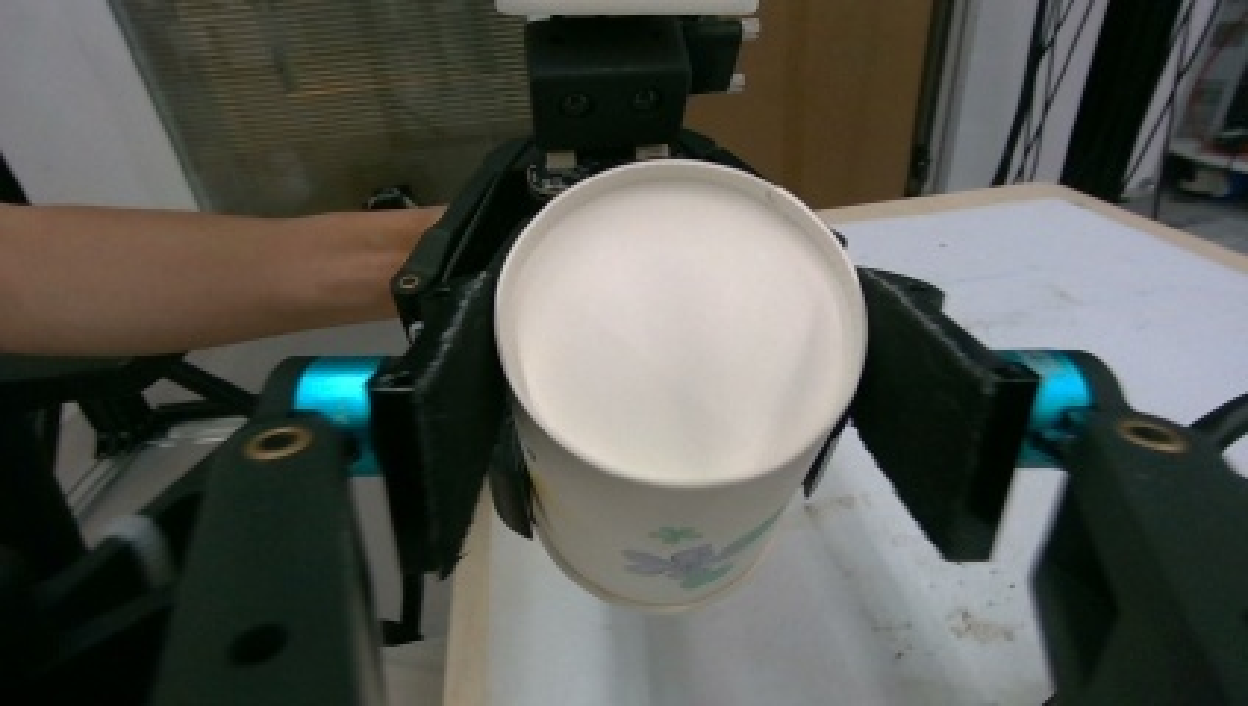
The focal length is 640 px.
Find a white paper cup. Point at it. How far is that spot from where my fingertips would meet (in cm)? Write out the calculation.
Where the fingertips would meet: pixel (673, 389), depth ≈ 11.2 cm
White paper cup: pixel (681, 325), depth ≈ 9.7 cm
Forward = object depth − fingertip depth = 9.7 − 11.2 = -1.5 cm
Right of the fingertips ≈ 0.0 cm
Down from the fingertips ≈ -1.1 cm
Distance = √(forward² + right² + down²) = √((-1.5)² + 0.0² + (-1.1)²) = 1.9 cm
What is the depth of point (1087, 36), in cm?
121.2
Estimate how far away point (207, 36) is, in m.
1.856
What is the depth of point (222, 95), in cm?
194.3
